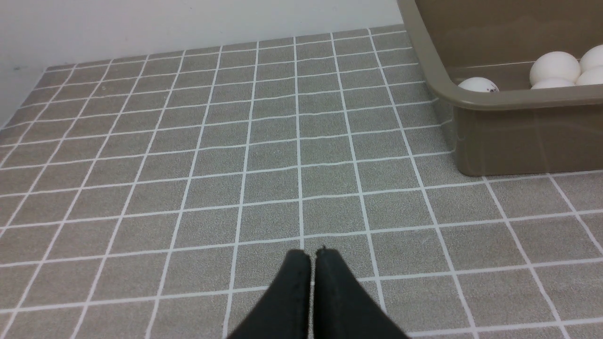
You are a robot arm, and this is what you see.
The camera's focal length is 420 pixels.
Q1. I need the depth offset of the spot at 532,18 relative to the spot at 97,193, please. Answer in inches.
A1. About 2.7 in.

Q2. I need the depth offset of the spot at 393,37 relative to the spot at 398,117, please. Answer in inches.
A2. About 5.2 in.

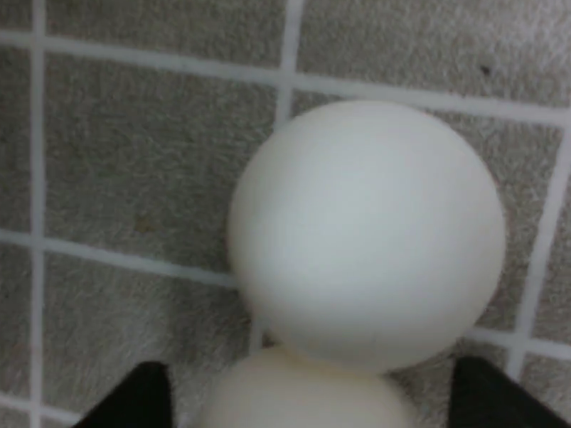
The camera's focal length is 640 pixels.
Q3. I need the depth offset of the spot at 64,425 relative to the spot at 462,193, please. Answer in inches.
A3. About 2.0 in.

